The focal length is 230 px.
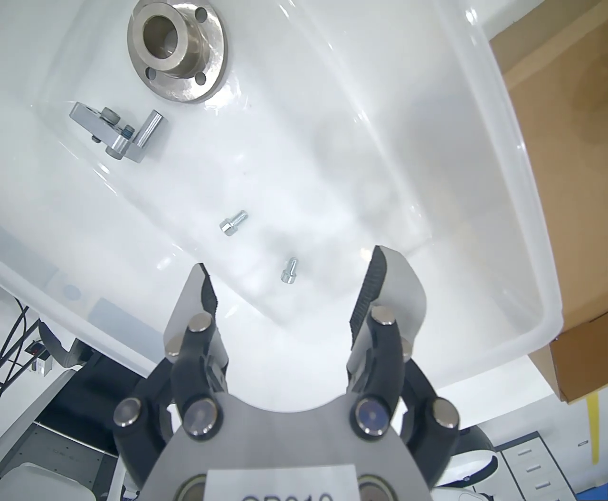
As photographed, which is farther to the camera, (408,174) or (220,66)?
(408,174)

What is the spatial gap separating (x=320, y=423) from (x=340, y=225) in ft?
0.476

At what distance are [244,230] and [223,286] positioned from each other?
0.215ft

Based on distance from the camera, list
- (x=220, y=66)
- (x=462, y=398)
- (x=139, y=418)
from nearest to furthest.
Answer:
(x=139, y=418) → (x=220, y=66) → (x=462, y=398)

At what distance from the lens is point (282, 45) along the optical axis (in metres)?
0.125

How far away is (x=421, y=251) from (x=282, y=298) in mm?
135

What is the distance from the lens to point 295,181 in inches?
6.56

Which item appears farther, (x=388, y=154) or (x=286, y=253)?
(x=286, y=253)

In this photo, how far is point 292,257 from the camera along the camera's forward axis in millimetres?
201

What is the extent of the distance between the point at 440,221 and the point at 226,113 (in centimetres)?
17.4

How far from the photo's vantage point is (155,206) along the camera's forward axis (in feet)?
0.586

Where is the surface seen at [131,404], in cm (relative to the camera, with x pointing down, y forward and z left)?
(4.8, 6.9, 5.1)

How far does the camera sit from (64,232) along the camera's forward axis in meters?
0.191

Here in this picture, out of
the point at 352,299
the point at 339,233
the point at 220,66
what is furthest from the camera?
the point at 352,299

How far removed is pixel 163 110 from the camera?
0.144 meters

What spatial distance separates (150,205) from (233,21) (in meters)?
0.138

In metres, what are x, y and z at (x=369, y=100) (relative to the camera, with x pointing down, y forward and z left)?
(-0.093, 0.138, -0.046)

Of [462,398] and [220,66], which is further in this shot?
[462,398]

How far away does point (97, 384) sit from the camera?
0.527m

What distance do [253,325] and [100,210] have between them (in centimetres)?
17.3

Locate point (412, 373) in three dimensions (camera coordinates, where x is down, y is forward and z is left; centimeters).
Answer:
(4.4, 7.9, -4.1)

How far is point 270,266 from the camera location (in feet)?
0.681

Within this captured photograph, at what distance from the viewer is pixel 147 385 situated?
0.077 meters
